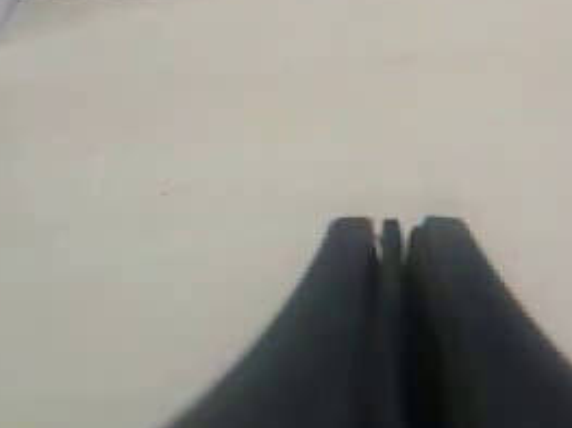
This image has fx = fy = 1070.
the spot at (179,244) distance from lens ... 18.7 in.
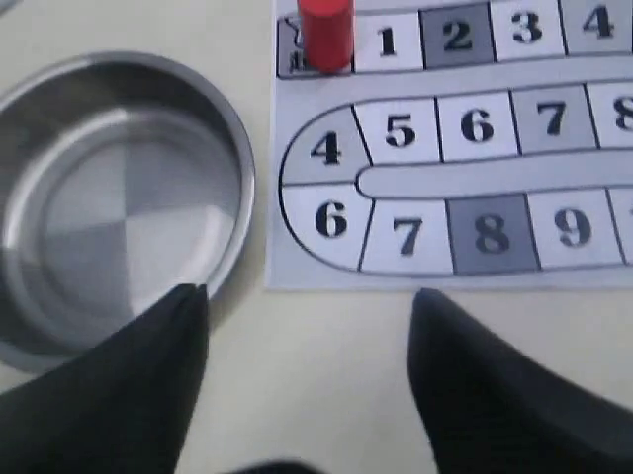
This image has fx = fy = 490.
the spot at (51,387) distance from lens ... 2.9 in.
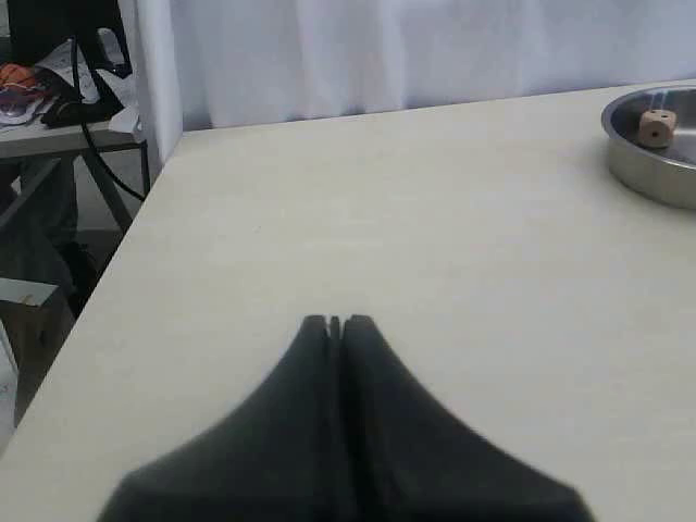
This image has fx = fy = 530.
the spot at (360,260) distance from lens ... 17.0 in.
